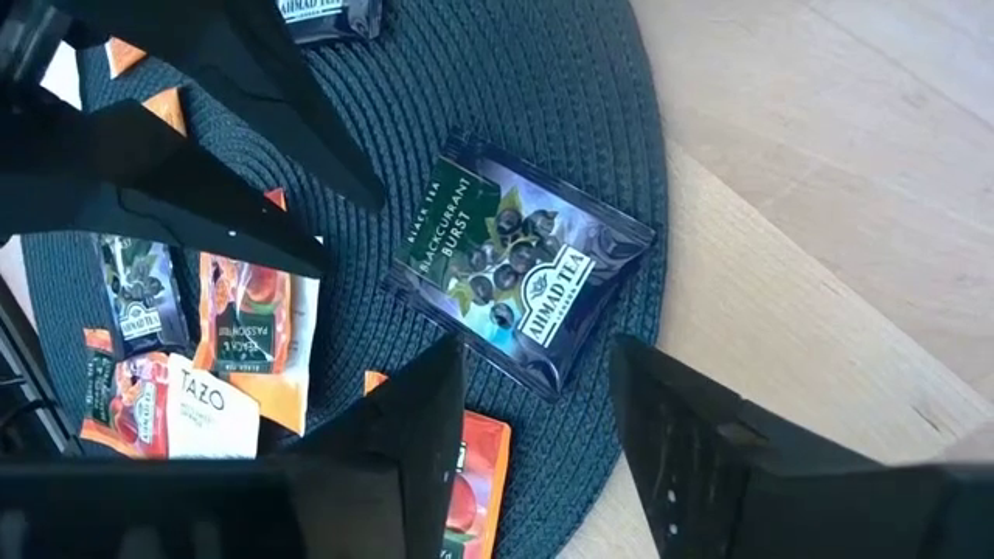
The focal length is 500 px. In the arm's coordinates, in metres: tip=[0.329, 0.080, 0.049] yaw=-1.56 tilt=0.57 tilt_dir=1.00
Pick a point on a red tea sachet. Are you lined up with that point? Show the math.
Red tea sachet: pixel (485, 452)
Where the gripper would land: (610, 330)
Gap right in the picture ≈ -0.043 m
Gap up in the picture ≈ -0.047 m
Picture right, in the arm's axes = (cos(yaw), sin(yaw)) = (cos(-1.56), sin(-1.56)) = (0.011, -1.000)
Picture up, in the arm's axes = (-sin(yaw), cos(yaw)) = (1.000, 0.011)
Move = gap right * picture right + gap up * picture up = -0.043 * (0.011, -1.000) + (-0.047) * (1.000, 0.011) = (-0.047, 0.042) m
New position = tip + move = (0.329, 0.080) + (-0.047, 0.042) = (0.282, 0.122) m
Distance to move = sqrt((-0.047)^2 + 0.042^2) = 0.063 m
Lined up (within 0.02 m)? 0.063 >= 0.02, so no
